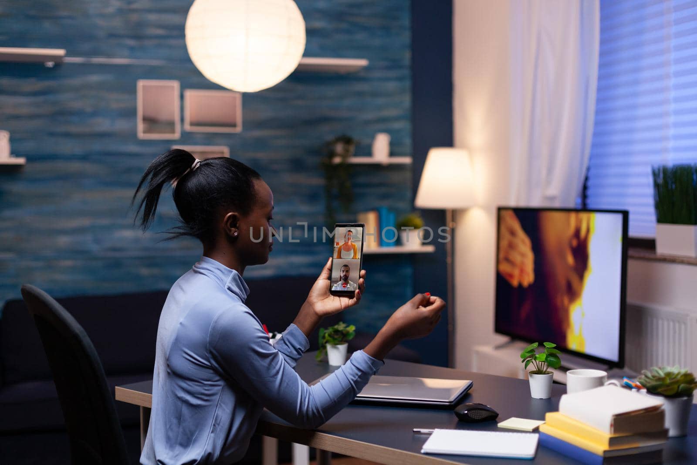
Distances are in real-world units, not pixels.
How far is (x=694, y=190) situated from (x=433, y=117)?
202 cm

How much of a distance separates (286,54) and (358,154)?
1991mm

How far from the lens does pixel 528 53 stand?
11.2ft

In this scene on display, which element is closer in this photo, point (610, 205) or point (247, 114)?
point (610, 205)

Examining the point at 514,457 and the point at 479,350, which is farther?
the point at 479,350

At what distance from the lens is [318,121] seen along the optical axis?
418 cm

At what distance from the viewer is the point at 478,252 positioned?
4113 mm

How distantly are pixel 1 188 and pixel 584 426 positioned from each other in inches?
132

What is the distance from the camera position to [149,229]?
3.94 meters

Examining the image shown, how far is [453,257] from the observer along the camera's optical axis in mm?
4449

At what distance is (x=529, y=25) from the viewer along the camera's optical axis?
343cm

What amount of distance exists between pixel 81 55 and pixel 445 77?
7.05 feet

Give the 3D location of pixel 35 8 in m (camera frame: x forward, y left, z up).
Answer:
(3.73, 1.67, 1.19)

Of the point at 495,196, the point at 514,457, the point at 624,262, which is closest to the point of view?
the point at 514,457

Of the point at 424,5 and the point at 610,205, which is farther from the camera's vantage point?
the point at 424,5

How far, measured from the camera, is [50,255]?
3.81 m

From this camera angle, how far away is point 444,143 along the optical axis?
14.5 feet

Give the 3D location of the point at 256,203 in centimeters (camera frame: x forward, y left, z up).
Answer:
(156, 21, 7)

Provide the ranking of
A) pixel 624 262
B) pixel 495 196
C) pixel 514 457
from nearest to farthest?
pixel 514 457 → pixel 624 262 → pixel 495 196

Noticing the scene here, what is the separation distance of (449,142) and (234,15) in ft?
8.08

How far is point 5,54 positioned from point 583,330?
10.1 feet

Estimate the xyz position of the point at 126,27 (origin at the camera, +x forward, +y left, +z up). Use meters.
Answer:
(3.87, 1.22, 1.13)

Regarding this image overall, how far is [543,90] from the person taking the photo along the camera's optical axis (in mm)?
3340
